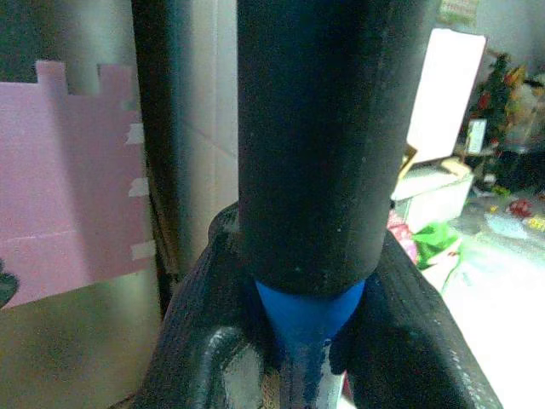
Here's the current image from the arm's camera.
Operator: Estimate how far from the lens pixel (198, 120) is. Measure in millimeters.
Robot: 639 mm
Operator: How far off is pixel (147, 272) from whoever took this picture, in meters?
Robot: 0.716 m
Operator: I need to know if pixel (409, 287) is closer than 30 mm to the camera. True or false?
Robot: false
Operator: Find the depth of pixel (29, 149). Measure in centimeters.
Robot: 53.0 cm
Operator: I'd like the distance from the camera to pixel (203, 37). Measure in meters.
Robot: 0.566 m
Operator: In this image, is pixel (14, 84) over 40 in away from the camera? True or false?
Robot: false
